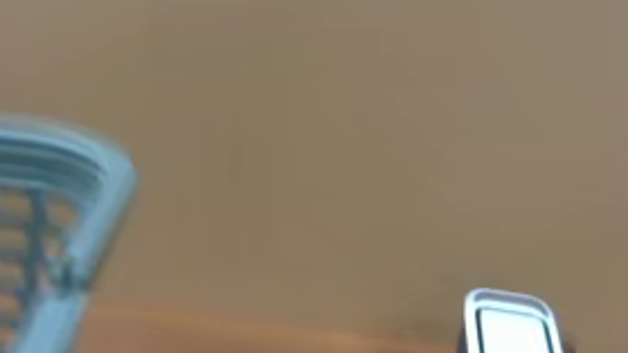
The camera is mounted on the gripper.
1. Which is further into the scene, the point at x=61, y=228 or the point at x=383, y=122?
The point at x=383, y=122.
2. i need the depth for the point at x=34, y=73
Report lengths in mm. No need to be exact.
Approx. 697 mm.
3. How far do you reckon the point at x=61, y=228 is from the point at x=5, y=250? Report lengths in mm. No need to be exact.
Approx. 42 mm.
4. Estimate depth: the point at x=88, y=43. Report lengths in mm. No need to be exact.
Approx. 687 mm.
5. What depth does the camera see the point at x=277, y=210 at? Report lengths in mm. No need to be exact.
Approx. 766 mm.
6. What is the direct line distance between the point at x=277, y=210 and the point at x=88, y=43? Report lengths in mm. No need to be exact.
Approx. 251 mm.
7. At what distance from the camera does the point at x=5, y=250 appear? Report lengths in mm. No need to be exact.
Approx. 463 mm.
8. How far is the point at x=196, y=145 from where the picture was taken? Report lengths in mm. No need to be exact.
Approx. 734 mm.
